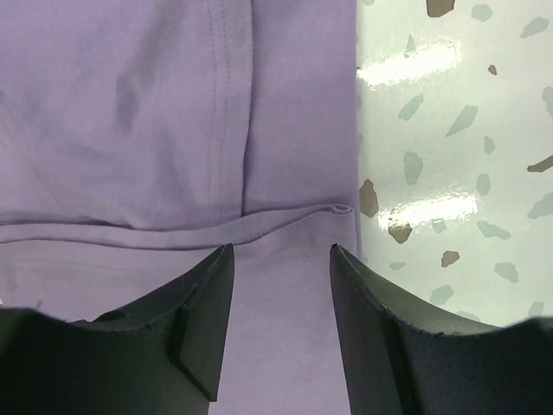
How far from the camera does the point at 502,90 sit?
6.27 inches

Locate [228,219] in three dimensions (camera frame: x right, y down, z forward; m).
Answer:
(-0.027, 0.007, 0.198)

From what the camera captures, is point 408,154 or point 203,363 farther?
point 408,154

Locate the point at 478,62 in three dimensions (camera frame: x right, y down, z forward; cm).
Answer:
(9.5, -6.8, 15.8)

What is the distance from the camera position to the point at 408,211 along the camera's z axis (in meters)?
0.18

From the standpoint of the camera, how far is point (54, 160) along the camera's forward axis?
0.675 feet

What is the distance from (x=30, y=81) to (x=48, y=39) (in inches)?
1.08

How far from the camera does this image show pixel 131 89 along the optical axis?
0.19m

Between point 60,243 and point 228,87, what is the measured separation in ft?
0.46

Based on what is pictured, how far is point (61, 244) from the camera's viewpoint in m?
0.21

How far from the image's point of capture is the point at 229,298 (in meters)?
0.14

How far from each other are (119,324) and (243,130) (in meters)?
0.14

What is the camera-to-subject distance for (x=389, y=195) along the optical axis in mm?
182

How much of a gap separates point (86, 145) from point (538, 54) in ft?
0.78

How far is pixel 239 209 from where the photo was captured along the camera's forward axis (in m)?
0.19

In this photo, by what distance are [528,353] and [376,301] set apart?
52 mm

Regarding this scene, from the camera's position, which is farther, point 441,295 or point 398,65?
point 441,295

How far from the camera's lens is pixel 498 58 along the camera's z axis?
15.6cm

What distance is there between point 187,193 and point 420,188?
0.422 ft

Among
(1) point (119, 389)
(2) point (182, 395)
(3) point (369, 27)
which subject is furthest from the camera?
(3) point (369, 27)

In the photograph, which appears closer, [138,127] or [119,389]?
[119,389]

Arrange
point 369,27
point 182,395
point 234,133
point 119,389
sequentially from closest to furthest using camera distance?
point 119,389 < point 182,395 < point 369,27 < point 234,133

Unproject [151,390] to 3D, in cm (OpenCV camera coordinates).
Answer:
(-2.3, 3.4, 6.3)
